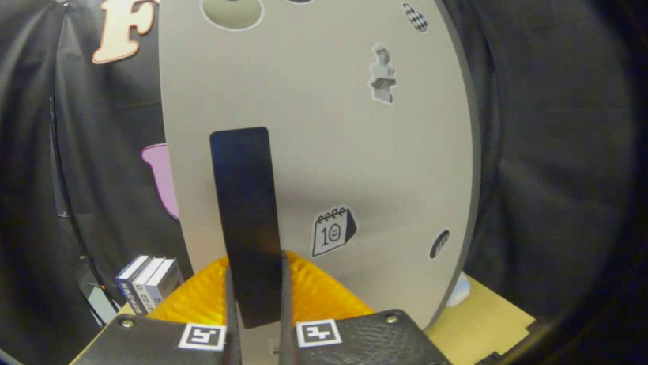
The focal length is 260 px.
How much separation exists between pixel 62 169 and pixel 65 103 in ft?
0.820

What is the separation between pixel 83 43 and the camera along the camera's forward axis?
441mm

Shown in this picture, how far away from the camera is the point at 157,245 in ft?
2.135

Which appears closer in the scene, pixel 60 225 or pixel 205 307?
pixel 205 307

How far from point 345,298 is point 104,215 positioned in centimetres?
82.3

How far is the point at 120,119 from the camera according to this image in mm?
552

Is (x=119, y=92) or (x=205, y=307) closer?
(x=205, y=307)

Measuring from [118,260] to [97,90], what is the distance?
64.2cm

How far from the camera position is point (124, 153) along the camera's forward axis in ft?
1.885

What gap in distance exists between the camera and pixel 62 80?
437 millimetres

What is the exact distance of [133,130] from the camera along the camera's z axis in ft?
1.878

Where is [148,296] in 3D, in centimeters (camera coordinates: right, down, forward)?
(-36.1, 31.1, 42.8)

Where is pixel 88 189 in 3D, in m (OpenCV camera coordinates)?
(-0.701, 0.052, 0.546)

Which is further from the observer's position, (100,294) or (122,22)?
(100,294)

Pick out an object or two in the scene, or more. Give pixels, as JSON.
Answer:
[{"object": "light wooden tabletop", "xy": [492, 326]}, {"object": "pale grey cabinet door", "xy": [318, 96]}]

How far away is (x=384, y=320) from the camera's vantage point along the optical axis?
0.078m

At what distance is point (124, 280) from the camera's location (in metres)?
0.409

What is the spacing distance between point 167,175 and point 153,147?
99 millimetres
